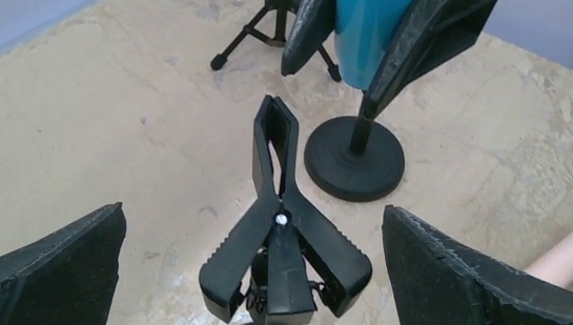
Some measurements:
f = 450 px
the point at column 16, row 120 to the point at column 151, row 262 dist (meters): 0.249
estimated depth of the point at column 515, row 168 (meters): 0.517
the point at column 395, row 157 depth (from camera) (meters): 0.496
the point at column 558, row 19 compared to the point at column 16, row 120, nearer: point at column 16, row 120
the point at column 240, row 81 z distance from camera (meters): 0.571
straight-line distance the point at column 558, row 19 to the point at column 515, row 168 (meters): 0.262
